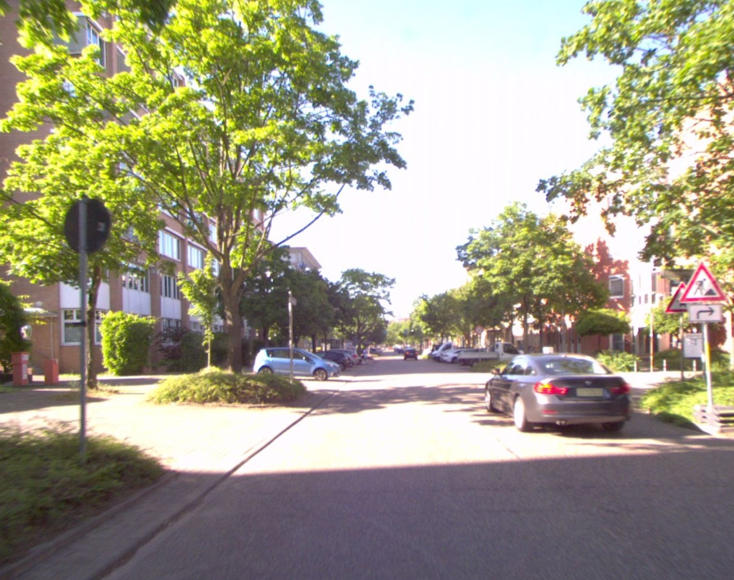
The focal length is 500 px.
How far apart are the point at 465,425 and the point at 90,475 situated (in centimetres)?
717

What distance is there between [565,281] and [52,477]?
89.8 ft

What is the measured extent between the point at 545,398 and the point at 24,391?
1712 centimetres

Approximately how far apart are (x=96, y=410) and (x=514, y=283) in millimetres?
25202

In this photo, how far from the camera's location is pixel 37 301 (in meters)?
30.3

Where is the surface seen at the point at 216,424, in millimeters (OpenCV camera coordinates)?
(-3207, 2924, 10675)

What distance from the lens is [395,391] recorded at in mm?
18511

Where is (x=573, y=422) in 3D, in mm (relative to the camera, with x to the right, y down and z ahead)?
(3006, 1915, 7011)

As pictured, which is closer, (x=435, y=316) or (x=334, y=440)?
(x=334, y=440)

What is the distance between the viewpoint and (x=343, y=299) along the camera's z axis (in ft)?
193

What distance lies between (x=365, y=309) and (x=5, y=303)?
47.3 meters

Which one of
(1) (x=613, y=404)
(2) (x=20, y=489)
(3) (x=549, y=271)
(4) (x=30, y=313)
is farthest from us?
(3) (x=549, y=271)

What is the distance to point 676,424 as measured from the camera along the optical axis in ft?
30.8

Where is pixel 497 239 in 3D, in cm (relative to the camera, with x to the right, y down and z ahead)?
(771, -284, 2993)

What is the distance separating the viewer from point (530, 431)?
316 inches

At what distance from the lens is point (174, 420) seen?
11.0m

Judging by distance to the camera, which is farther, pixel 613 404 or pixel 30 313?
pixel 30 313

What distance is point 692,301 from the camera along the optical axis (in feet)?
29.3

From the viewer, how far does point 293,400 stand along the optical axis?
46.7ft

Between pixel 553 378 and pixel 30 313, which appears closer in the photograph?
pixel 553 378

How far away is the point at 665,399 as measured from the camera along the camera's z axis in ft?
34.9

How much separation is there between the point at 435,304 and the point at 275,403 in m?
61.4

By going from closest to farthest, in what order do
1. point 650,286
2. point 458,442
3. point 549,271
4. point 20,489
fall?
point 20,489 → point 458,442 → point 549,271 → point 650,286
